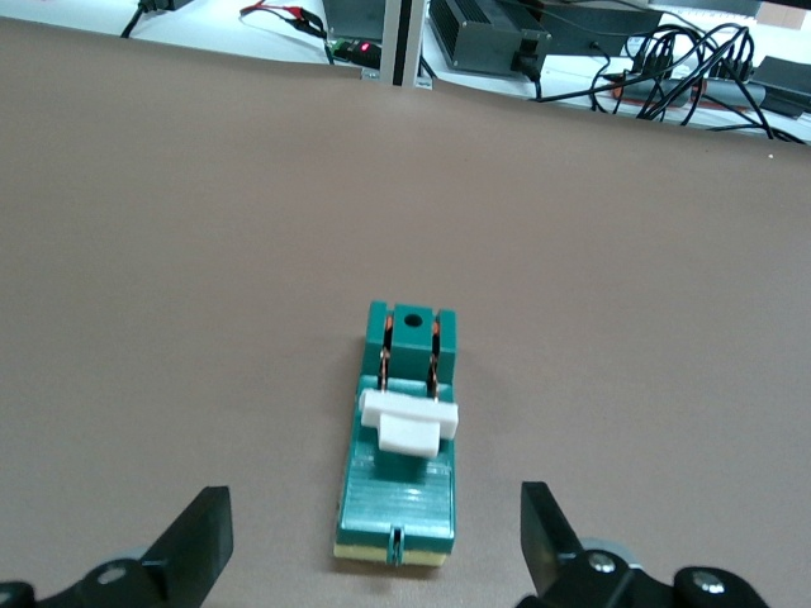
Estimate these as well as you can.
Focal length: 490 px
Guess how far the load switch near 395,487 is from the lens. [mm] Answer: Roughly 183 mm from the viewpoint.
teleop check: sideways distance from claw to the load switch near 395,487? [mm] Answer: Best guess: 5 mm to the right.
